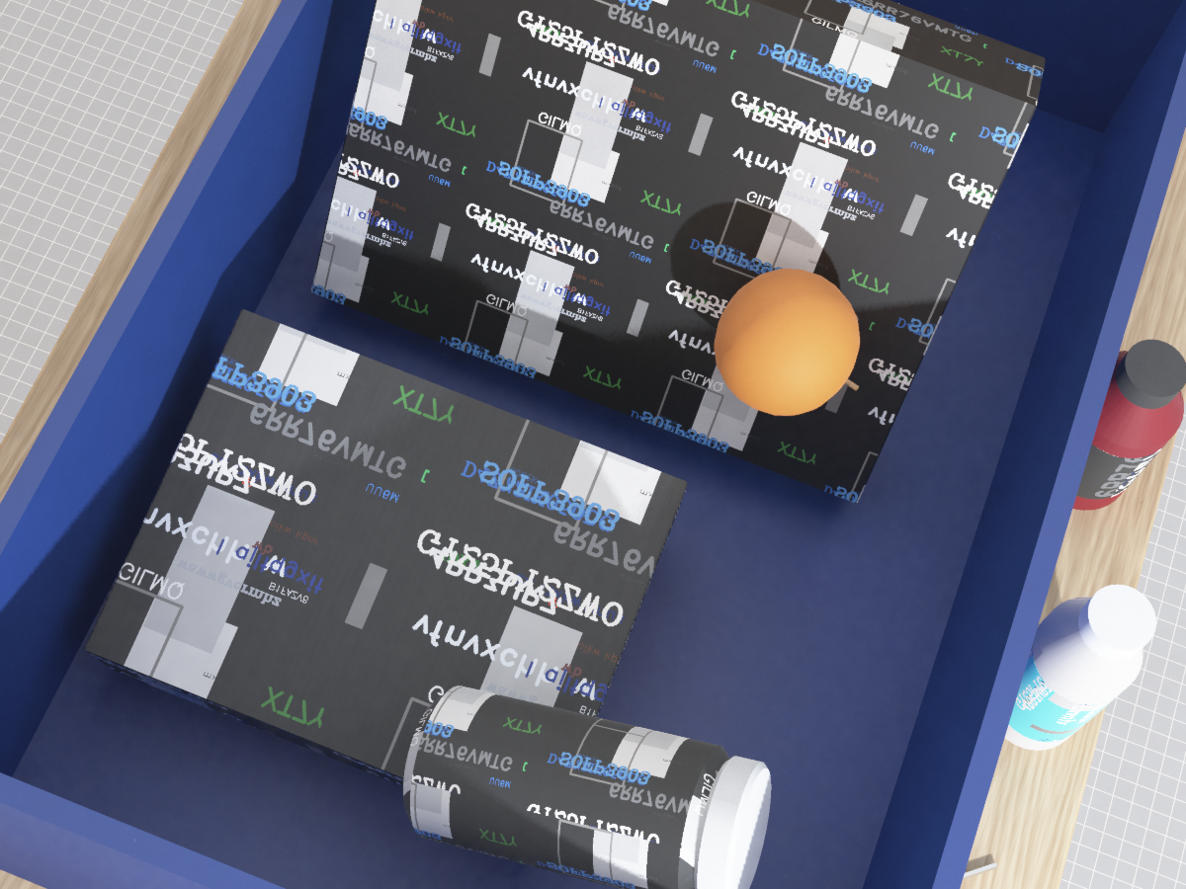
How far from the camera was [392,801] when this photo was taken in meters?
0.92

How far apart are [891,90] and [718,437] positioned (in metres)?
0.20

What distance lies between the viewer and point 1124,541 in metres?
1.01

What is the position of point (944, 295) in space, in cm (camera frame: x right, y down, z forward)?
(15.9, -6.7, 90.2)

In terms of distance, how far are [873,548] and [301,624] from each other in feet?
0.96

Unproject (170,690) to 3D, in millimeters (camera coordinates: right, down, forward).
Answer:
(-193, 113, 911)

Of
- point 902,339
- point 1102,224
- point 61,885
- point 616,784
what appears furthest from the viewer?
point 1102,224

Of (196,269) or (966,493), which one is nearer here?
(196,269)

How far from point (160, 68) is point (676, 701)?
1.18 m

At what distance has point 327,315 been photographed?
3.336 feet

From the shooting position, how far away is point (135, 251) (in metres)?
1.02

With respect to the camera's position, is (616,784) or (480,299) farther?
(480,299)

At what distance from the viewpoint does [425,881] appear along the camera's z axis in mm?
905

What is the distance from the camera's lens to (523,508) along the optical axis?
89.5 centimetres

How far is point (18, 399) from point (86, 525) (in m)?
0.95

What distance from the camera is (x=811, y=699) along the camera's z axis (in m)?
0.96

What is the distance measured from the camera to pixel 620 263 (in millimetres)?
936
